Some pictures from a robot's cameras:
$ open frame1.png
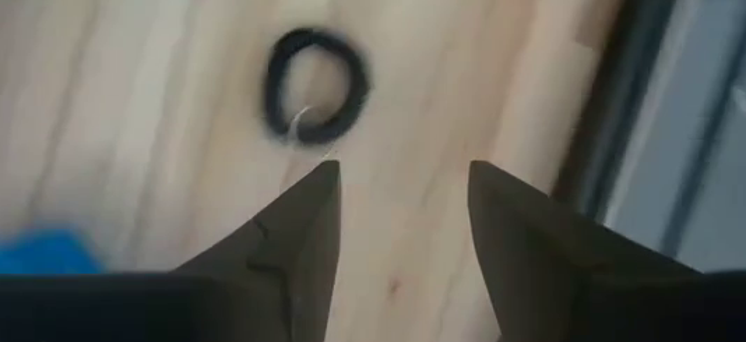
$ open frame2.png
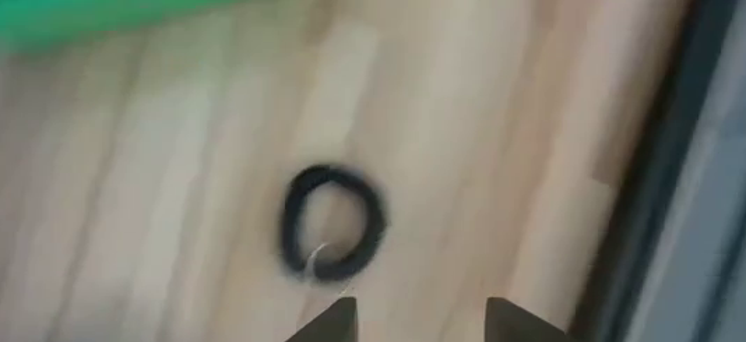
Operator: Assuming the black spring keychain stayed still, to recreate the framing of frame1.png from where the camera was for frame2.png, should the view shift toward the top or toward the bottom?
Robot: toward the bottom
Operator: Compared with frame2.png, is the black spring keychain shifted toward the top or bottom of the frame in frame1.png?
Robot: top
